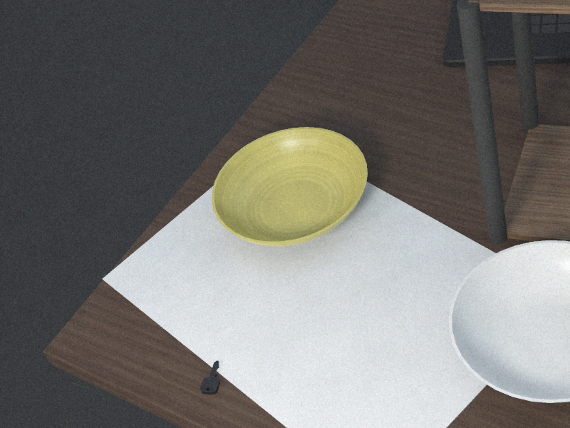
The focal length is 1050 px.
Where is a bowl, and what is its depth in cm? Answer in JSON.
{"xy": [289, 186], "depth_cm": 122.1}
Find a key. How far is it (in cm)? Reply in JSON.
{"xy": [211, 381], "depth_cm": 105.8}
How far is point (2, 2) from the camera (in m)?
3.14
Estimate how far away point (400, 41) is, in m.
1.36
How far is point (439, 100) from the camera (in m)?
1.27
